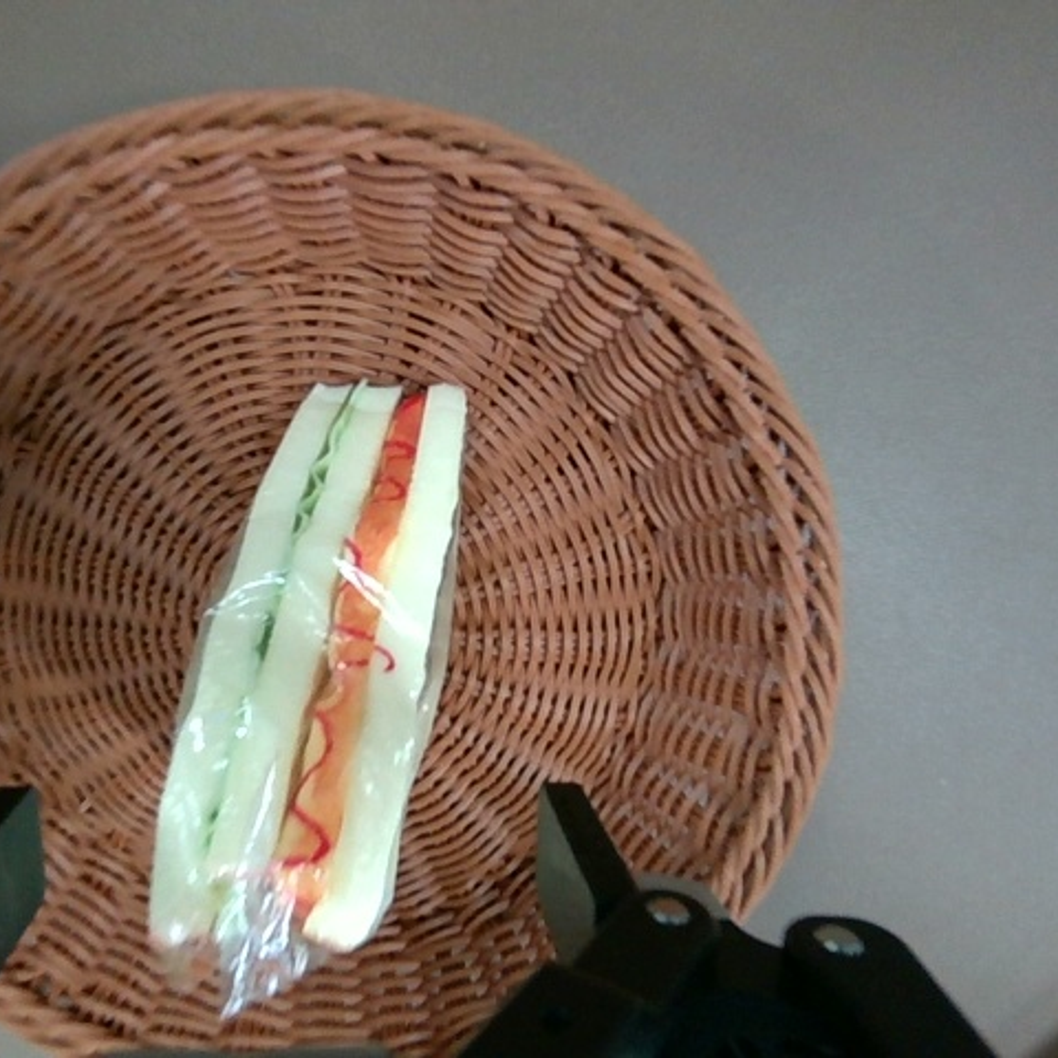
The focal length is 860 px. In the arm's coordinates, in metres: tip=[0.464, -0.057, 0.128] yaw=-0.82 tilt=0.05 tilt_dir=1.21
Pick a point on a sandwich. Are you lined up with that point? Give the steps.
Sandwich: pixel (320, 686)
Going straight down, the gripper lands at: (343, 795)
Offset right in the picture ≈ -0.006 m
Offset up in the picture ≈ 0.019 m
Picture right, in the arm's axes = (cos(yaw), sin(yaw)) = (cos(-0.82), sin(-0.82)) = (0.682, -0.731)
Picture up, in the arm's axes = (-sin(yaw), cos(yaw)) = (0.731, 0.682)
Move = offset right × picture right + offset up × picture up = -0.006 × (0.682, -0.731) + 0.019 × (0.731, 0.682) = (0.010, 0.017) m
New position = tip + move = (0.464, -0.057) + (0.010, 0.017) = (0.474, -0.040) m
Distance to move = √(0.010² + 0.017²) = 0.01972 m
Lined up (within 0.02 m)? 0.01972 < 0.02, so yes
